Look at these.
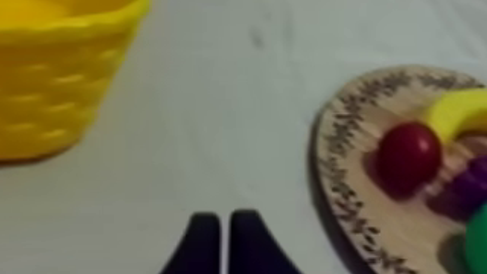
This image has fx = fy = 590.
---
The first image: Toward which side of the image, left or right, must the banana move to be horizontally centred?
left

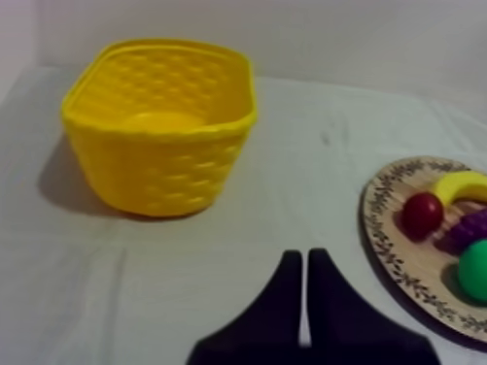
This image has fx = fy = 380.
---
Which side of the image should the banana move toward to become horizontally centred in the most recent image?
left

